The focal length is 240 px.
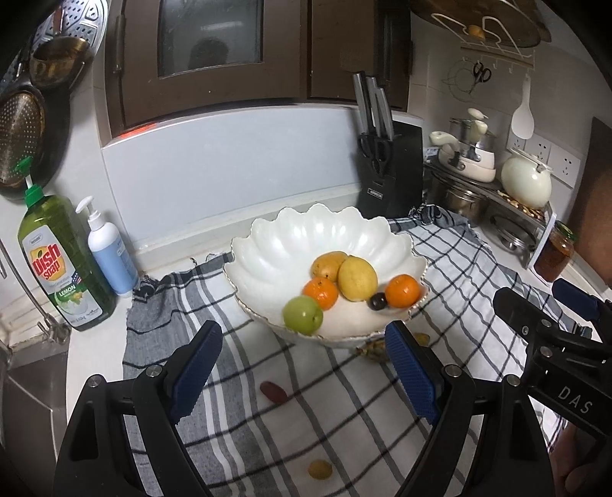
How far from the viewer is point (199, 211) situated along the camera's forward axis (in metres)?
0.402

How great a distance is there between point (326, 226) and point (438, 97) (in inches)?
22.53

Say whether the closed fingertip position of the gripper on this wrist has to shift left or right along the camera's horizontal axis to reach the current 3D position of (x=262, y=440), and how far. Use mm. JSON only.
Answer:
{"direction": "left", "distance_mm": 41}

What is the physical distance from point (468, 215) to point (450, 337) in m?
0.388

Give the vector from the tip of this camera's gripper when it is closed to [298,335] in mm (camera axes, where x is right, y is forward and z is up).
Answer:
(-4, 89, -39)

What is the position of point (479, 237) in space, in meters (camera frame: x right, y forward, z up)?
(0.461, 0.487, 0.059)

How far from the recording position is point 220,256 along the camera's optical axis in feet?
1.320

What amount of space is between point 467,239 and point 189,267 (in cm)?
61.0

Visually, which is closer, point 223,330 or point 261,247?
point 223,330

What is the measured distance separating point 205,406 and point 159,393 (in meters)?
0.207

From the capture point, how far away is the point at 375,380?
243 millimetres

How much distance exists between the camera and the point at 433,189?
0.561m

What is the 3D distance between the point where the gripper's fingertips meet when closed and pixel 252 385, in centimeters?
16.5

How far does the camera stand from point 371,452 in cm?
17.4

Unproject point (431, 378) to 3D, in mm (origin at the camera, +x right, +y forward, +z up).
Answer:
(45, 66, -41)

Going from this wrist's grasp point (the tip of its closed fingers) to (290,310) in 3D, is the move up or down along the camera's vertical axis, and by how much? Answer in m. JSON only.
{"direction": "down", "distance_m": 0.023}

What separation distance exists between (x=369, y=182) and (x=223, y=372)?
0.466 m

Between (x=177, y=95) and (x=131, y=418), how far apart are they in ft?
1.601

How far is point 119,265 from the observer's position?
0.972ft

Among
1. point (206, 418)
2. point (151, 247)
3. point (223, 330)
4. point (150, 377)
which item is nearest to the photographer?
point (150, 377)

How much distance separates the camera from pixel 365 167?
48.4 cm

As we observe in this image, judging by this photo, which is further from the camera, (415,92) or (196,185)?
(415,92)

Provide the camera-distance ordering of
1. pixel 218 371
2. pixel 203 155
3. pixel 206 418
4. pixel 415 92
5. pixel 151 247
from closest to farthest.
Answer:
1. pixel 206 418
2. pixel 218 371
3. pixel 203 155
4. pixel 151 247
5. pixel 415 92

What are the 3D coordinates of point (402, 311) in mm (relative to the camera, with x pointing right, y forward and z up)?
(125, 272, -64)

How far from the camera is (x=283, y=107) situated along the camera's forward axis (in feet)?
1.211

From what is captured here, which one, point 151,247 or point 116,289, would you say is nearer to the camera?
point 116,289

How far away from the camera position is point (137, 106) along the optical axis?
0.267 meters
